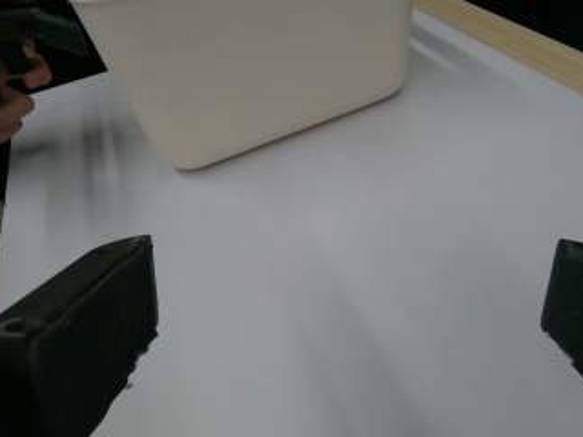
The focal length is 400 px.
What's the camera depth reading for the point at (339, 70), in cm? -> 32.9
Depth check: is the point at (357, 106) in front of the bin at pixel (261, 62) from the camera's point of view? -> No
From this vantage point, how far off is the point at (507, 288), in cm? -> 22.9
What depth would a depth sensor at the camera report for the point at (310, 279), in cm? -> 26.0
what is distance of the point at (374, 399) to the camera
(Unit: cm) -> 20.4
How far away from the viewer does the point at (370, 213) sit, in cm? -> 28.8
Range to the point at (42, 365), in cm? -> 5.8
